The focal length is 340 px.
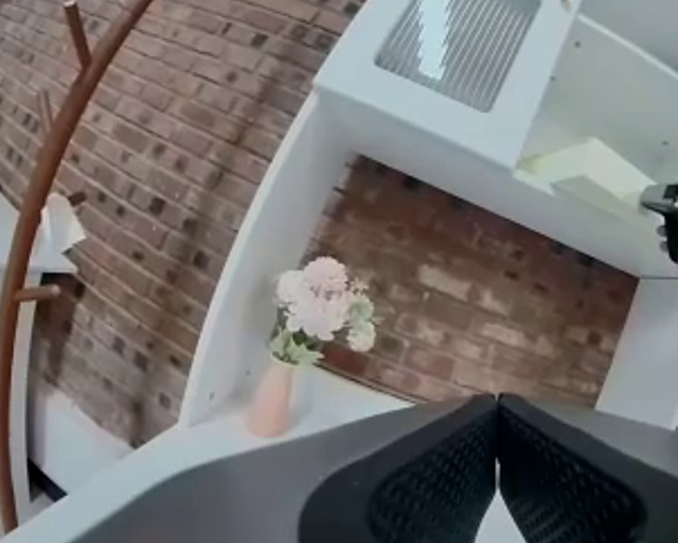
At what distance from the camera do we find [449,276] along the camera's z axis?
72.8 centimetres

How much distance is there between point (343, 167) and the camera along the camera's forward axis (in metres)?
0.70

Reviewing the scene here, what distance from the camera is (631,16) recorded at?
47.2 cm

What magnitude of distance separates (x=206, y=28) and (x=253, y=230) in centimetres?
77.7

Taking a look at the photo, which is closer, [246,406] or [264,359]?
[246,406]

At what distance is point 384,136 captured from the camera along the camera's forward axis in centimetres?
52.5

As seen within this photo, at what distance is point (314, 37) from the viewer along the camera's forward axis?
2.645 feet

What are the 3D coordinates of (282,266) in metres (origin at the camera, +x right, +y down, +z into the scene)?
(-0.099, -0.007, 0.641)

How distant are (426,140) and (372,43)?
0.535 ft

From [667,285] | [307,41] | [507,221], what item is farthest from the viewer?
[307,41]

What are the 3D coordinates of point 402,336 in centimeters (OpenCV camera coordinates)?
(13.2, 14.6, 75.5)

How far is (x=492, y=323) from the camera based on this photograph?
0.71 metres

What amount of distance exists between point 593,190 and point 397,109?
0.942 feet

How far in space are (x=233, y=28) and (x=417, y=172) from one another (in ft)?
2.28

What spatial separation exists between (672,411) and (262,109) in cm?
107.1

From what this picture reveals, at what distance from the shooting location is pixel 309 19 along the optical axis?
2.658 feet

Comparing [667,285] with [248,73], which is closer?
[667,285]

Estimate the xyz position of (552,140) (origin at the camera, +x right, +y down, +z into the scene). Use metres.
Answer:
(0.446, -0.287, 0.600)

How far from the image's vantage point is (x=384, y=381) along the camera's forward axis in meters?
0.77

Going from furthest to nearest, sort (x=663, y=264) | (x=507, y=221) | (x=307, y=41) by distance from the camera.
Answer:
(x=307, y=41) → (x=507, y=221) → (x=663, y=264)

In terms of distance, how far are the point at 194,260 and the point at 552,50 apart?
87.0 cm

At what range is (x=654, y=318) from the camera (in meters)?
0.47

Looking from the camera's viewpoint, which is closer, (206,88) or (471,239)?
(471,239)
